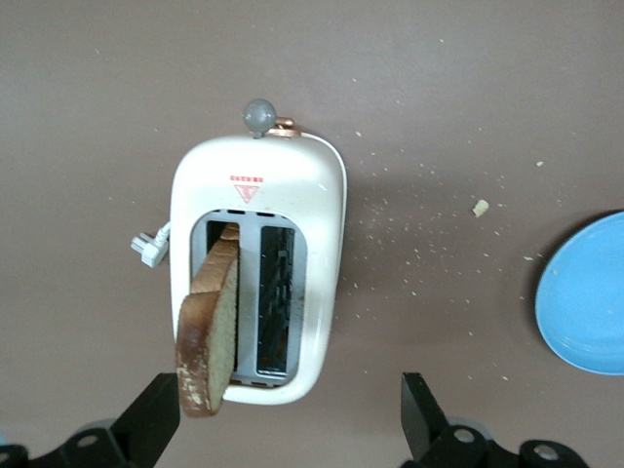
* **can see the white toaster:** yes
